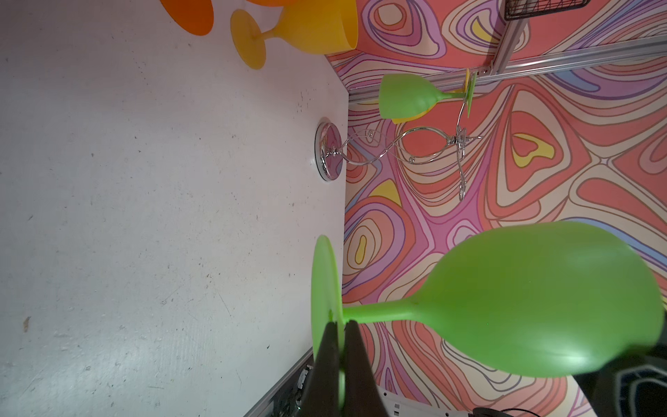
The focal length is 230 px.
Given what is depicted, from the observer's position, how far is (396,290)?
0.75 m

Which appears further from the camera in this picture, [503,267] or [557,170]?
[557,170]

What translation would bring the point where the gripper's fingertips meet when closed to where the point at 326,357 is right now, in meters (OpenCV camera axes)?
(-0.002, -0.006, -0.021)

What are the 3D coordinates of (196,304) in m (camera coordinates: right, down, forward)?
(-0.174, 0.117, 0.292)

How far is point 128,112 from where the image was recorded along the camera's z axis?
22.4 centimetres

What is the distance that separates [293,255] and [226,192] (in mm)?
211

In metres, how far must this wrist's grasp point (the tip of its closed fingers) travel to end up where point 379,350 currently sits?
0.79

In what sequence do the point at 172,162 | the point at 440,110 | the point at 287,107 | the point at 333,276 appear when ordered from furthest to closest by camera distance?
the point at 440,110 → the point at 287,107 → the point at 172,162 → the point at 333,276

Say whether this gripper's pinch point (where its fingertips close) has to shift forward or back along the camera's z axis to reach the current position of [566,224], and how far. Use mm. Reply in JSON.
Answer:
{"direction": "forward", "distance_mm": 38}

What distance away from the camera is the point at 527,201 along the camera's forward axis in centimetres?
64.4

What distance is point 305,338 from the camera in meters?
0.55

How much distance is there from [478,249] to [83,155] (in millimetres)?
303

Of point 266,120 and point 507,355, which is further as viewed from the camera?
point 266,120

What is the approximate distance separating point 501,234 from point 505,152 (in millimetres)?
694

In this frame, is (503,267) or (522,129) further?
(522,129)

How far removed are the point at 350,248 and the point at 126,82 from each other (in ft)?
2.31

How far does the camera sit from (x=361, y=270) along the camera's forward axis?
0.81m

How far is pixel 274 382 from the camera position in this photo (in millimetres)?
437

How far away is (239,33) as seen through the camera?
0.35 meters

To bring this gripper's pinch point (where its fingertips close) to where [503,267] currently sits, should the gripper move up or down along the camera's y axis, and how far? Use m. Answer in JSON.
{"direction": "up", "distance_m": 0.022}

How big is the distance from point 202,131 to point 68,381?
0.25 meters

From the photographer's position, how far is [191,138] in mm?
283

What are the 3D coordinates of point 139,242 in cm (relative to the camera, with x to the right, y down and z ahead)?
(-19.7, 3.5, 23.4)

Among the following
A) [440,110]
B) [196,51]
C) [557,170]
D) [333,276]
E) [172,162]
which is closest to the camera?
[333,276]

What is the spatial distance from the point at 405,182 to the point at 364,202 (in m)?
0.15

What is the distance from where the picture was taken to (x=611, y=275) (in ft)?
0.37

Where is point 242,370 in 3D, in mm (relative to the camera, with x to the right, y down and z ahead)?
(-146, 243, 366)
